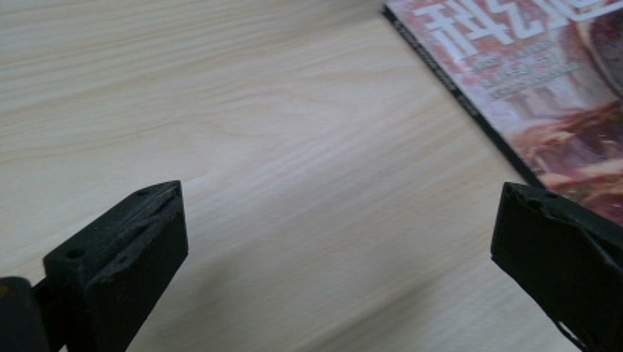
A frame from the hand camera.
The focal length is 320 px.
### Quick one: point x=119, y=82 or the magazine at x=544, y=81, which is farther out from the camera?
The magazine at x=544, y=81 is further.

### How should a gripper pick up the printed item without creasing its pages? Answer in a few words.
Grip it by the spine and lift gently.

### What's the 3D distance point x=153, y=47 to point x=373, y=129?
Approximately 11.2 centimeters.

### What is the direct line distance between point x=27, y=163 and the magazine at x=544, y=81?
I'd say 23.5 centimeters.

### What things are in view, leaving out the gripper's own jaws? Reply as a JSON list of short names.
["magazine", "wooden surface"]

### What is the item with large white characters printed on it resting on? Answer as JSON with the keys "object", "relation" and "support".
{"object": "magazine", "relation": "on", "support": "light wooden surface"}

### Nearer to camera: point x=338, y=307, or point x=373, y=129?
Point x=338, y=307 is closest.

